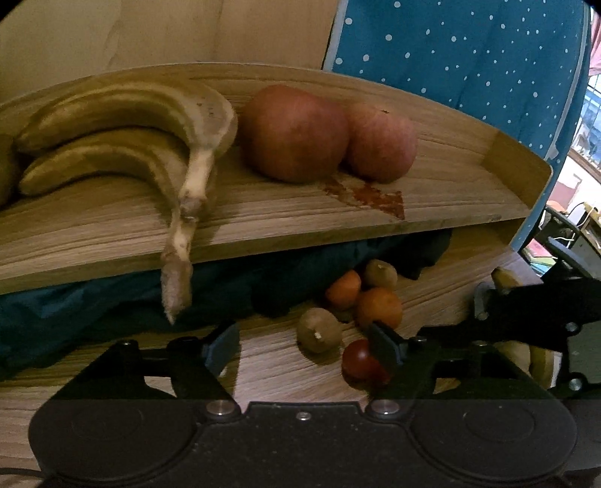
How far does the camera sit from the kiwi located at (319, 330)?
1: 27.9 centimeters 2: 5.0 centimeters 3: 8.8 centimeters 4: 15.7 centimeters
4
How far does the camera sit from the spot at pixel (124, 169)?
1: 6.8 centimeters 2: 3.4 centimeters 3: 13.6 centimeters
3
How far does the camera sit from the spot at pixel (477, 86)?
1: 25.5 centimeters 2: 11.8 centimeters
1
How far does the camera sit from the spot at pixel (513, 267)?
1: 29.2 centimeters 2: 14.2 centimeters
1
